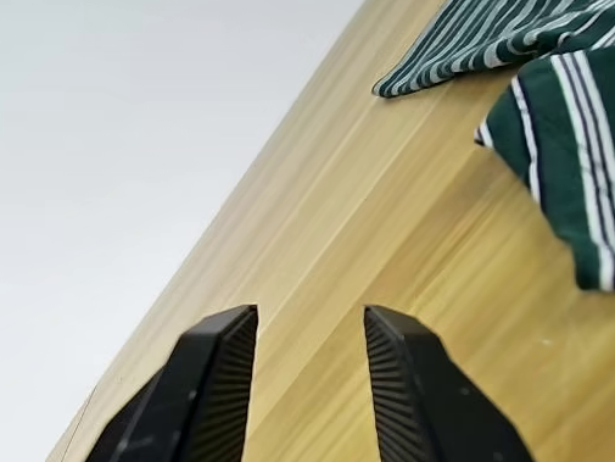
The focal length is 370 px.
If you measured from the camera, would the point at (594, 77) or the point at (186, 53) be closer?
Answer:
point at (594, 77)
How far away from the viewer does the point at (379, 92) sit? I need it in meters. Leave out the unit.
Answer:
0.362
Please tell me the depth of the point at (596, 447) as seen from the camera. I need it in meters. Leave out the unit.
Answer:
0.098
